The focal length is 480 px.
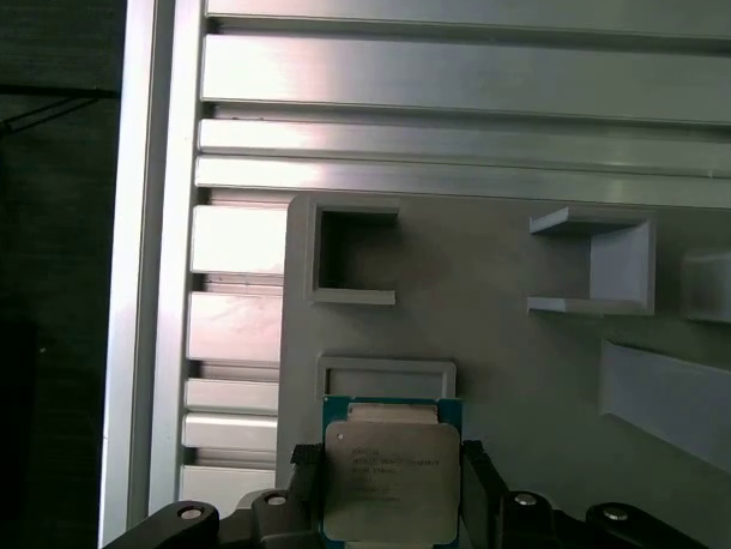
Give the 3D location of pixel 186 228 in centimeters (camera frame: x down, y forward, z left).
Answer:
(-2.1, 21.8, 8.3)

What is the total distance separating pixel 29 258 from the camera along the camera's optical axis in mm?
1073

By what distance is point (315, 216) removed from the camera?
17.2 cm

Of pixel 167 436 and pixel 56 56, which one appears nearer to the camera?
pixel 167 436

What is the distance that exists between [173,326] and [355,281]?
8.7 cm

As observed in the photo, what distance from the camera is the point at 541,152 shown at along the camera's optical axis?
219 mm

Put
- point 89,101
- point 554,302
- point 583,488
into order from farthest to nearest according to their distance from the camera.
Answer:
1. point 89,101
2. point 583,488
3. point 554,302

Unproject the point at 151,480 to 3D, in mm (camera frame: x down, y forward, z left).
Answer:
(95, 216, 99)

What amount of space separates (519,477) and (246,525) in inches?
5.56

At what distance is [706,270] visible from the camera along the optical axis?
0.650 ft

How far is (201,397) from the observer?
217 mm

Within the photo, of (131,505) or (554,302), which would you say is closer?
(554,302)

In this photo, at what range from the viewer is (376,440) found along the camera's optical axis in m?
0.148

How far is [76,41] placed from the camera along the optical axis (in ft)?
3.605

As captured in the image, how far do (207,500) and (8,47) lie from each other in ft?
4.373

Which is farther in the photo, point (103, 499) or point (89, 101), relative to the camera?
point (89, 101)

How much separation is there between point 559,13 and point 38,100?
1.140 meters

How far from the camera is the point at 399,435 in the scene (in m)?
0.149

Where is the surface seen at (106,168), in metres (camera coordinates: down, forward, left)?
(-0.243, 1.080, 0.595)

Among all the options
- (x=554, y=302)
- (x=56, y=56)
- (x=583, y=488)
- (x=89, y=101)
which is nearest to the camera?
(x=554, y=302)

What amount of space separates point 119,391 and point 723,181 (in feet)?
0.965

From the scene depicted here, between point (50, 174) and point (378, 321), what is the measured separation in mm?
1164

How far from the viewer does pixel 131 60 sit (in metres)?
0.219
